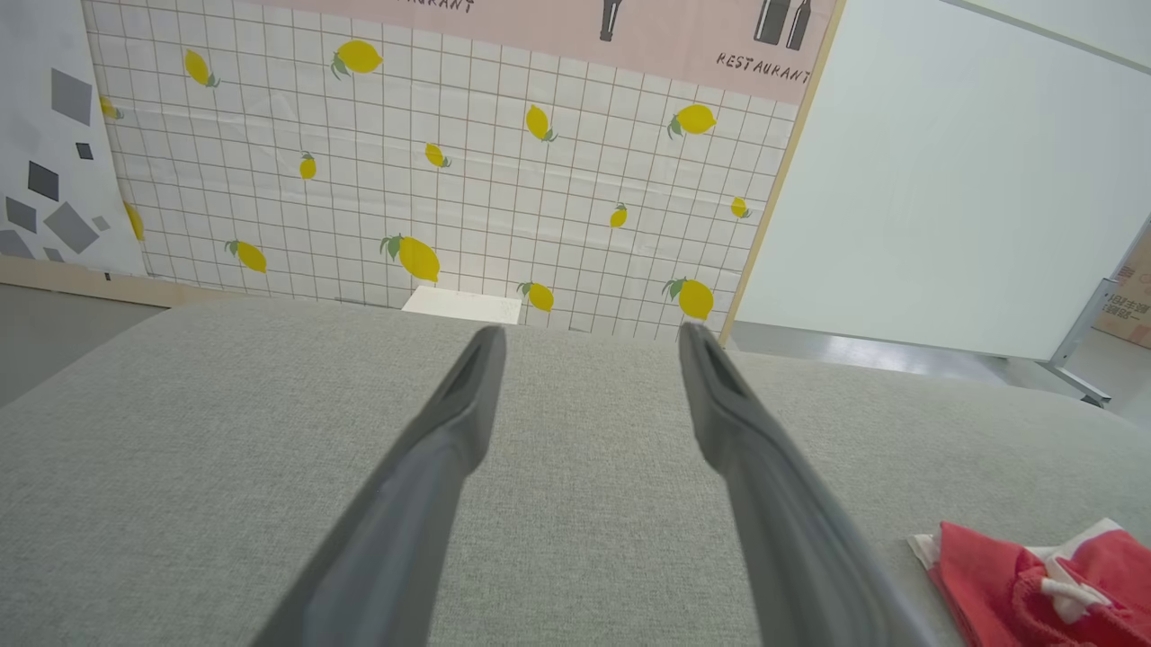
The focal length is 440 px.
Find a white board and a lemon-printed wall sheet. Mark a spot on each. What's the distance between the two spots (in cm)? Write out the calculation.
White board: at (965, 205), depth ≈ 106.7 cm
Lemon-printed wall sheet: at (361, 163), depth ≈ 80.3 cm
Offset across the image ≈ 137.1 cm
Depth offset = 106.7 − 80.3 = 26.4 cm
Distance = √(offset across the image² + depth offset²) = √(137.1² + 26.4²) = 139.6 cm
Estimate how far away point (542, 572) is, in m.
0.20
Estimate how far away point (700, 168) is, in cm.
82.7
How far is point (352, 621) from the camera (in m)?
0.05
